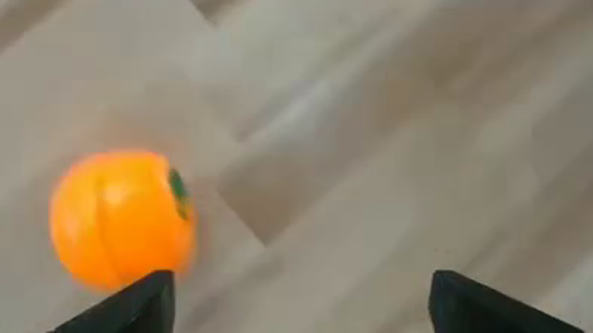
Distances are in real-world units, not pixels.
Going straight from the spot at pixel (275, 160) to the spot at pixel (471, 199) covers 11cm.
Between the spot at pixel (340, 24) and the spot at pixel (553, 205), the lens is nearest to the spot at pixel (340, 24).
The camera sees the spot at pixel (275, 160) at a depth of 22cm.
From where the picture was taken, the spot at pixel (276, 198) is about 23cm away.
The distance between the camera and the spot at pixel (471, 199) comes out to 26cm.
